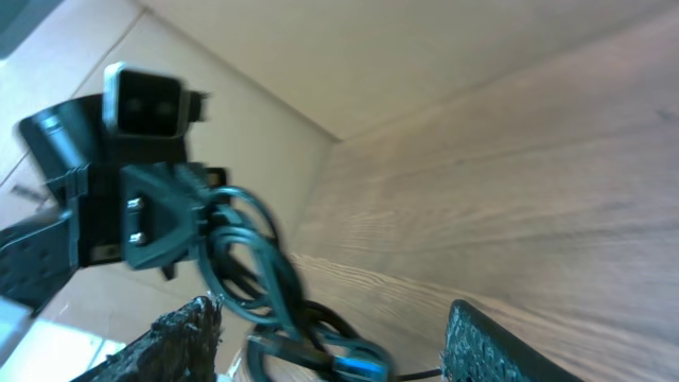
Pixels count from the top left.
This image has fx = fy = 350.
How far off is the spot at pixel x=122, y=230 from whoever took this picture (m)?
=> 0.219 m.
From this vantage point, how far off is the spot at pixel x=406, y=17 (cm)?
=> 56.7 cm.
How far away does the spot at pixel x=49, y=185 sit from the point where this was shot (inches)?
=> 10.3 in.
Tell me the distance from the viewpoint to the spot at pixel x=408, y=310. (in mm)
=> 512 mm.
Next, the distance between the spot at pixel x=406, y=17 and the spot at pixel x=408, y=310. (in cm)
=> 46.8 cm.
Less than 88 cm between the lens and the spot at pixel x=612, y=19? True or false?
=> True.
